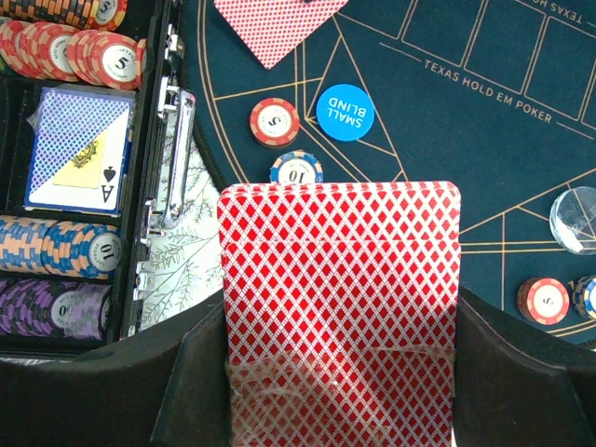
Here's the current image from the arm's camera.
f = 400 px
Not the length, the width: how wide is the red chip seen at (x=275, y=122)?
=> 0.041 meters
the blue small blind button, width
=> 0.051 meters
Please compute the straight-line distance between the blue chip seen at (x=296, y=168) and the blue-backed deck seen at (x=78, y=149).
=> 0.163 meters
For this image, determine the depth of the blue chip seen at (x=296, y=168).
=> 0.307 meters
